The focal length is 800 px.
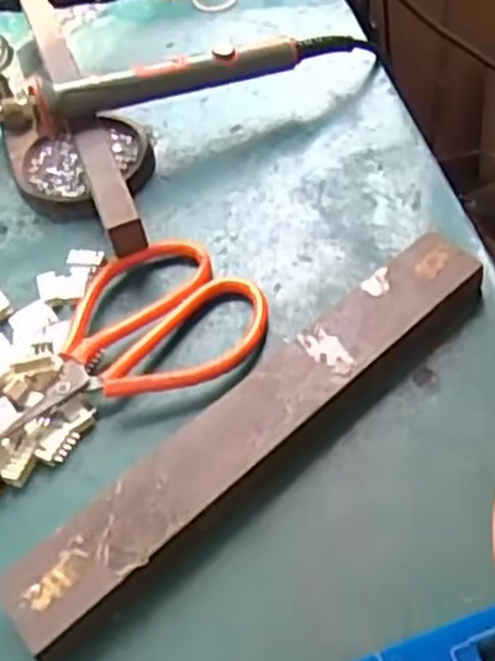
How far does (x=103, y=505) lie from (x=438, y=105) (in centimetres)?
78.1

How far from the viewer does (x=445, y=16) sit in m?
0.79

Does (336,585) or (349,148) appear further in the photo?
(349,148)

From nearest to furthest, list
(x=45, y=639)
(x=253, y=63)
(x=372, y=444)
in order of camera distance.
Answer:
1. (x=45, y=639)
2. (x=372, y=444)
3. (x=253, y=63)

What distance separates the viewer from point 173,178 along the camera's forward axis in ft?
1.36

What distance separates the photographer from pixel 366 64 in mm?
454

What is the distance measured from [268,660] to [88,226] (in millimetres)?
214

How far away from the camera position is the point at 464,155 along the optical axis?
3.454 feet

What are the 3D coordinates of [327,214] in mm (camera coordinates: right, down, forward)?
(39, -57, 384)

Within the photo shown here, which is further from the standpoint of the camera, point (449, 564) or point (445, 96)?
point (445, 96)

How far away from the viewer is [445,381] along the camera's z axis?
32.1cm

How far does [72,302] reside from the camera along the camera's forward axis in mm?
371

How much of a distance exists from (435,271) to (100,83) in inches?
7.39

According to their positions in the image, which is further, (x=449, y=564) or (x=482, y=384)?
(x=482, y=384)

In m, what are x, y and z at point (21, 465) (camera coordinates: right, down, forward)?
(-0.083, 0.048, 0.322)

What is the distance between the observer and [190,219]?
15.51 inches

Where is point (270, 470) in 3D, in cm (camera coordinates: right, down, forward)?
(0.9, 4.9, 30.0)

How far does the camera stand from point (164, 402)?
33.7cm

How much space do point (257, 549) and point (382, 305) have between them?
10.5cm

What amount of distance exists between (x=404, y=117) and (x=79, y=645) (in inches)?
11.30

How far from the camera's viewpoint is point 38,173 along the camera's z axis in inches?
16.48

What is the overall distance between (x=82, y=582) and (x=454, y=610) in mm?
121

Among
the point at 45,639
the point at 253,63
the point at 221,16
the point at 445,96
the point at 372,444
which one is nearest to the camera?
the point at 45,639
